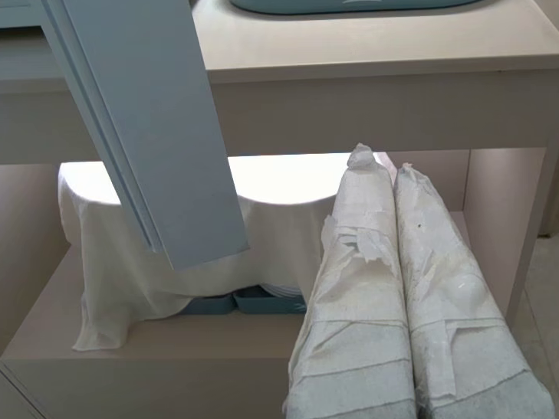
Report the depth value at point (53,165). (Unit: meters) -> Its depth is about 1.038 meters.
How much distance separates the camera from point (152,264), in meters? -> 0.808 meters.
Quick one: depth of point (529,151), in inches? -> Close to 21.3 inches.
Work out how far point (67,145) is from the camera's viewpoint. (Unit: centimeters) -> Depth: 56.6 centimeters.
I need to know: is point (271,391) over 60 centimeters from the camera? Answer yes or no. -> yes
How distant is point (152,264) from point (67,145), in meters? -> It comes to 0.289 meters.
